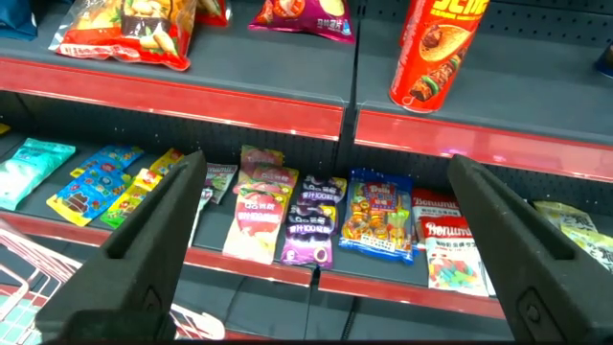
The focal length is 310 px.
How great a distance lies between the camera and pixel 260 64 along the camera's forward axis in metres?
0.410

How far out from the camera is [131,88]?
0.373m

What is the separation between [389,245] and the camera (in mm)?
674

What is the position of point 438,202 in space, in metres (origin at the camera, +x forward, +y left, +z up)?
(0.785, -0.330, -0.058)

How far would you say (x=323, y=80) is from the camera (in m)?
0.395

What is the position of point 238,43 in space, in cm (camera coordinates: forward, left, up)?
(45.5, 10.0, 19.9)

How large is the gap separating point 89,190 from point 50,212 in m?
0.087

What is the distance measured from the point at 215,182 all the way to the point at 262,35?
0.412 metres

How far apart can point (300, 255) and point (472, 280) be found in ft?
1.199

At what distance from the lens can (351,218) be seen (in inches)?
27.97

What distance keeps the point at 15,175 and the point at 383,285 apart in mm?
877

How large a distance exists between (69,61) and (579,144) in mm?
606

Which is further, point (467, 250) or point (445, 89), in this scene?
point (467, 250)

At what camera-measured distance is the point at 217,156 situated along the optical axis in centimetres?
86.0

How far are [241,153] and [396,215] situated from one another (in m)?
0.420

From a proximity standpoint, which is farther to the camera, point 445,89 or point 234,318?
point 234,318

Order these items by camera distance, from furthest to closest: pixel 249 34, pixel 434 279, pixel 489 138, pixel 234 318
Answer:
pixel 234 318, pixel 434 279, pixel 249 34, pixel 489 138

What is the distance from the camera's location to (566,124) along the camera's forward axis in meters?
0.352

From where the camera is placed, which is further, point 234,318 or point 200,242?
point 234,318

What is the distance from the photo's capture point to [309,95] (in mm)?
361

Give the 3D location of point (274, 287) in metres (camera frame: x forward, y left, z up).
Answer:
(0.992, 0.104, -0.340)

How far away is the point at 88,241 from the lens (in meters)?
0.685

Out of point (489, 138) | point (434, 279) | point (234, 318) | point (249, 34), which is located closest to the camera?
point (489, 138)
